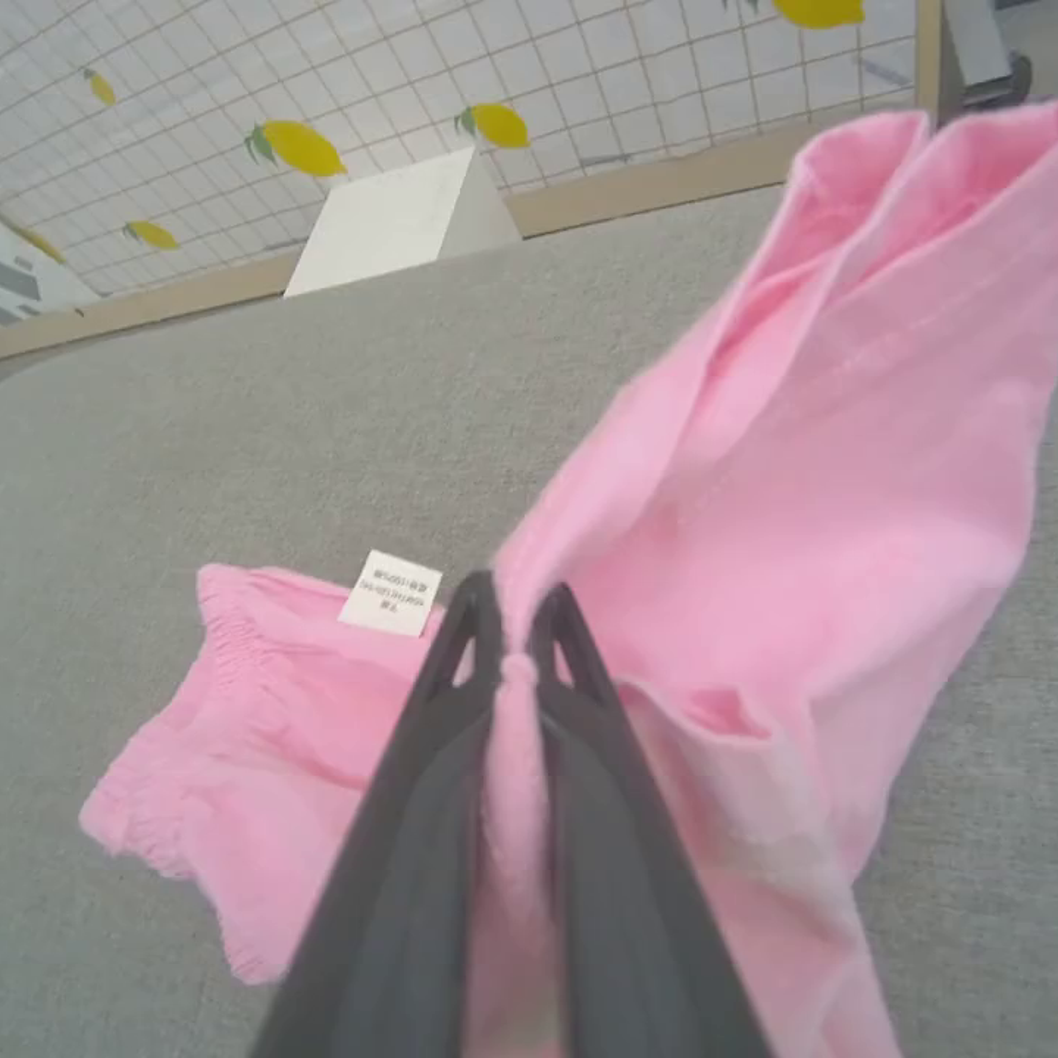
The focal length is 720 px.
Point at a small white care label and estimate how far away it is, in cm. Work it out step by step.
Location: (394, 592)
Edges: (379, 629), (403, 560)
Size in pixels = sqrt((403 - 379)**2 + (629 - 560)**2) = 73 px
Physical size ~ 2.3 cm
Distance from the camera = focal length * physical size / size in pixels = 720 * 2.3 / 73 = 22.7 cm
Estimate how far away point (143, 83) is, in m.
0.86
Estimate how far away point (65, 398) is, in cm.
48.9
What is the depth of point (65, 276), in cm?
123.7
